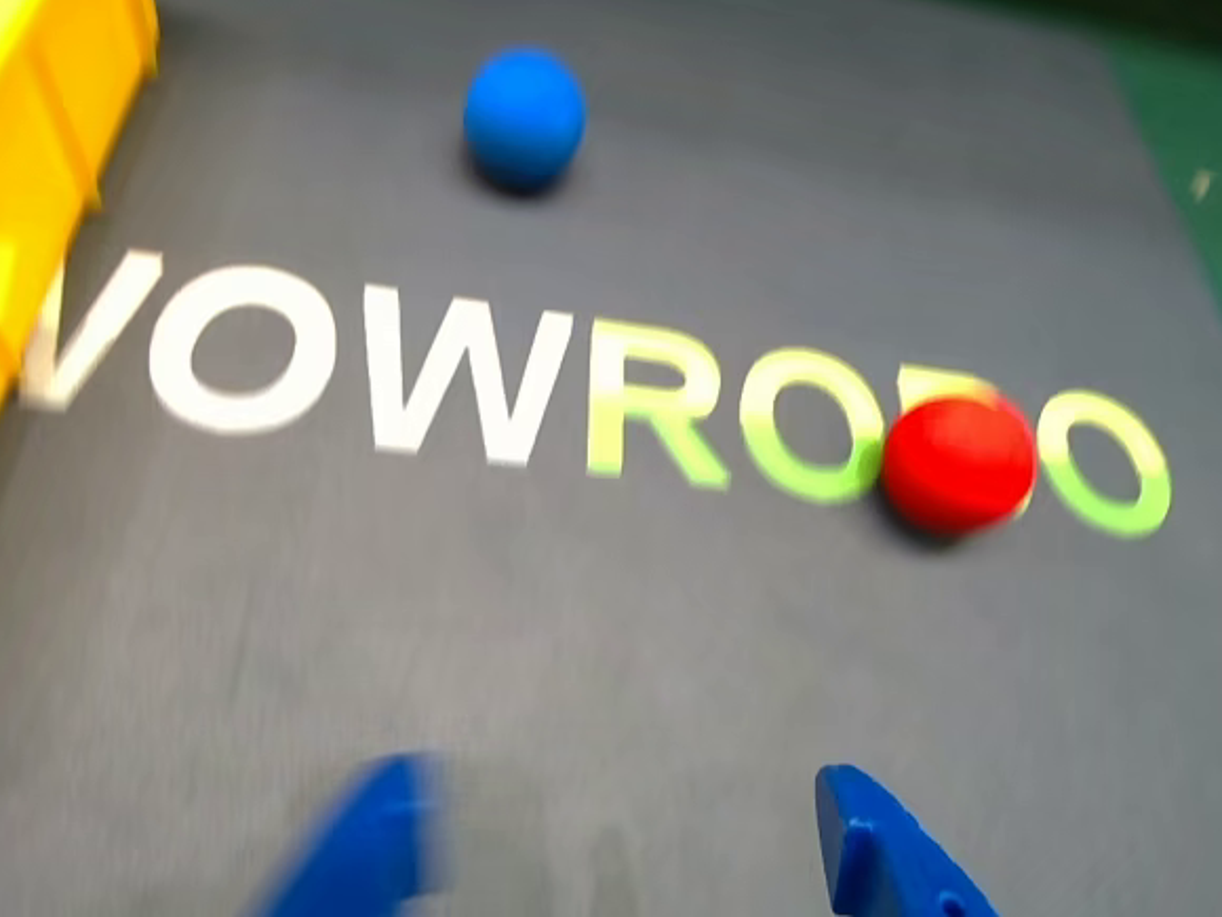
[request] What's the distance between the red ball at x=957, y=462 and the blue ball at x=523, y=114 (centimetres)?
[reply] About 13.3cm apart.
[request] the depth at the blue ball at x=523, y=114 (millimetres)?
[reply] Roughly 183mm from the viewpoint.
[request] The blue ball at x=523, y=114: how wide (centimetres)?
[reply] I'd put it at 3.2cm.
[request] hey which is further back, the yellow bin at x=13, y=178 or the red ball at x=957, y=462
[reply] The red ball is the more distant one.
